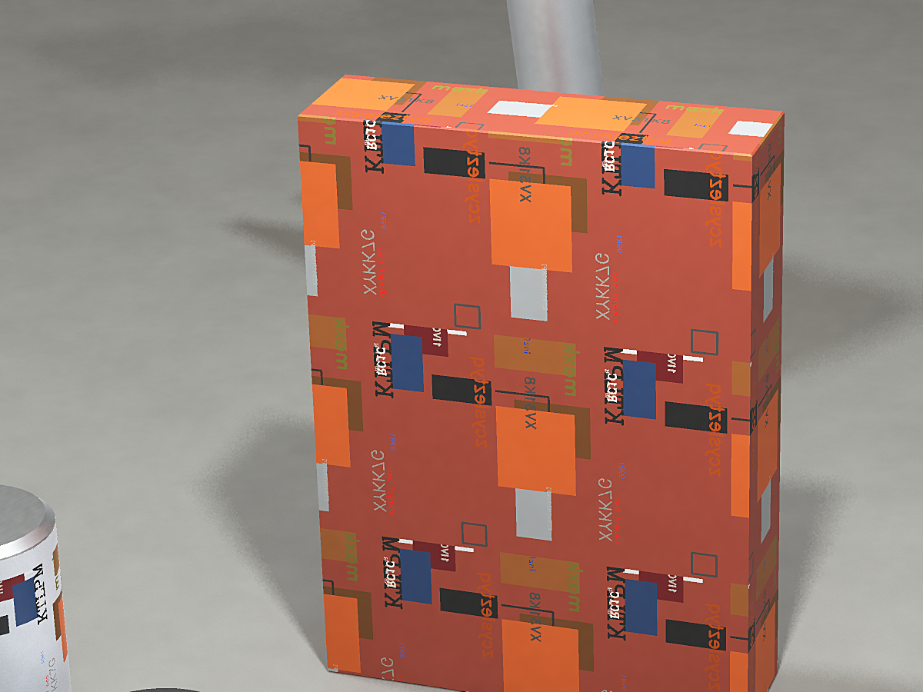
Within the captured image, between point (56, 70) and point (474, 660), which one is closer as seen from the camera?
point (474, 660)

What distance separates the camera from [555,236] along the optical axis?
1.302 metres

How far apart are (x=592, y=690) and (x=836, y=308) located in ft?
1.590

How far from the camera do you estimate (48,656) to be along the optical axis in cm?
135.1

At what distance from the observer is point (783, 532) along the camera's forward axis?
1.547 meters

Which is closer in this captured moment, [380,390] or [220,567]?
[380,390]

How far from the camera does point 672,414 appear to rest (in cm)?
131.7

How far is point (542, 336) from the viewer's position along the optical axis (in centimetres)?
132.3

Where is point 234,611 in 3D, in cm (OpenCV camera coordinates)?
(-11.0, 12.9, 148.7)

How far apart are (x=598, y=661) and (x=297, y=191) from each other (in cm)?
70.1

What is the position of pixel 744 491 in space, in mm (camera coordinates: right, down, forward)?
(122, 63, 1320)

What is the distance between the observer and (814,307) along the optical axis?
180.9 centimetres

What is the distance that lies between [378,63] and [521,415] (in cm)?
94.3

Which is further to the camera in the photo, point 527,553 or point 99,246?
point 99,246

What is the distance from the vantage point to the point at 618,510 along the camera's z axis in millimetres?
1344

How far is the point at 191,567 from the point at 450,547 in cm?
20.0

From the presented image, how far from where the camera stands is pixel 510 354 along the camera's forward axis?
1332mm

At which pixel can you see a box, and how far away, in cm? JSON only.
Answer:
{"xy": [545, 386], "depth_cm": 133.2}
